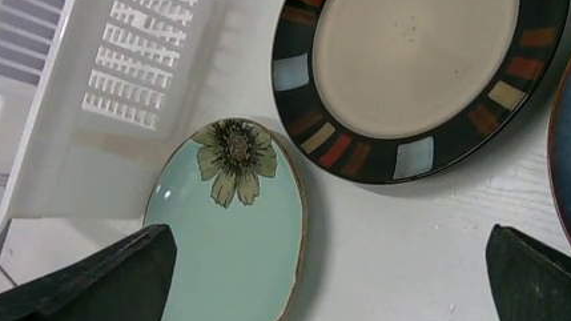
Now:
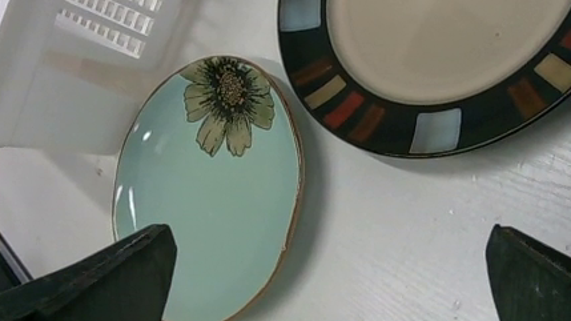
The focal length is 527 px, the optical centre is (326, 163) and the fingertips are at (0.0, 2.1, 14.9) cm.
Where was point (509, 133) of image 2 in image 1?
[473, 150]
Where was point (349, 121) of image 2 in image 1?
[340, 160]
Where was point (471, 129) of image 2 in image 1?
[443, 152]
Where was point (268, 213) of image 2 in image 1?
[279, 252]
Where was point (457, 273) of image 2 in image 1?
[449, 280]
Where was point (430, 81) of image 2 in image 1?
[405, 117]
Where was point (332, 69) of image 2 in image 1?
[322, 118]
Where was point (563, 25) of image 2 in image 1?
[507, 57]
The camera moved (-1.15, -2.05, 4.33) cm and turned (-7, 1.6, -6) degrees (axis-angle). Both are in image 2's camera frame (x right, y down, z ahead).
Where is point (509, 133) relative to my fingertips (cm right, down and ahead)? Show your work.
In image 1: (473, 150)
Lens distortion: small
Without the rotation = (473, 150) rotated by (7, -1.6, 6) degrees = (462, 100)
Parallax in x = 462 - 509 = -47 px
Pixels from centre = 462 - 326 = 136 px
Depth = (focal length × move right - pixels from centre × move ahead) / parallax = (527 × (-1.15) - 136 × 4.33) / (-47) = (-606.05 - 588.88) / (-47) = -1194.93 / (-47) = 25.4 cm
Right of the camera = (x - centre x) × depth / focal length = (509 - 326) × 25.4 / 527 = 8.8 cm
Down from the camera = (y - centre y) × depth / focal length = (133 - 163) × 25.4 / 527 = -1.4 cm
Offset = (right, down, depth) - fingertips = (8.8, -1.4, 25.4) - (0.0, 2.1, 14.9) = (8.8, -3.5, 10.5) cm
Between the fingers? no
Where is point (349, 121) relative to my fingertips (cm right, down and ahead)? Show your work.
In image 1: (340, 160)
Lens distortion: small
Without the rotation = (340, 160) rotated by (7, -1.6, 6) degrees = (329, 96)
Parallax in y = 96 - 121 = -25 px
Pixels from centre = 96 - 163 = -67 px
Depth = (focal length × move down - pixels from centre × move ahead) / parallax = (527 × (-2.05) - (-67) × 4.33) / (-25) = (-1080.35 - (-290.11)) / (-25) = -790.24 / (-25) = 31.6 cm
Right of the camera = (x - centre x) × depth / focal length = (349 - 326) × 31.6 / 527 = 1.4 cm
Down from the camera = (y - centre y) × depth / focal length = (121 - 163) × 31.6 / 527 = -2.5 cm
Offset = (right, down, depth) - fingertips = (1.4, -2.5, 31.6) - (0.0, 2.1, 14.9) = (1.4, -4.6, 16.7) cm
Between the fingers? no
